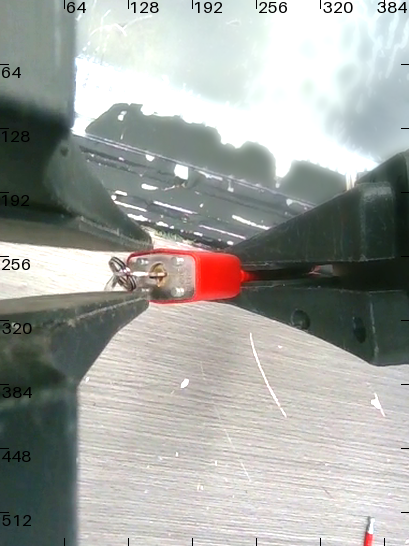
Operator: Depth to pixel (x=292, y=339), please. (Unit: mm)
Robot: Roughly 387 mm
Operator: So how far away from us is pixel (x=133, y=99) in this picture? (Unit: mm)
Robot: Roughly 373 mm
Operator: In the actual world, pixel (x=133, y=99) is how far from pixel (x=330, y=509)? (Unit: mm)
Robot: Roughly 403 mm
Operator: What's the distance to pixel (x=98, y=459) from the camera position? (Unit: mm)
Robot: Roughly 321 mm
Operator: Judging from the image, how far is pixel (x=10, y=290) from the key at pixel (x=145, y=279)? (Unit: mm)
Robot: Roughly 219 mm
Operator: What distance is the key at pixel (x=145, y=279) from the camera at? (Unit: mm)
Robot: Roughly 145 mm
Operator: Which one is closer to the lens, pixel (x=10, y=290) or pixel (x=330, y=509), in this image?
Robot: Pixel (x=10, y=290)
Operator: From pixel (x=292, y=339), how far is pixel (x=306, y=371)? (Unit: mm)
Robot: Roughly 32 mm
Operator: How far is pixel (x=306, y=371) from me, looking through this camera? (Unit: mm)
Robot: Roughly 386 mm
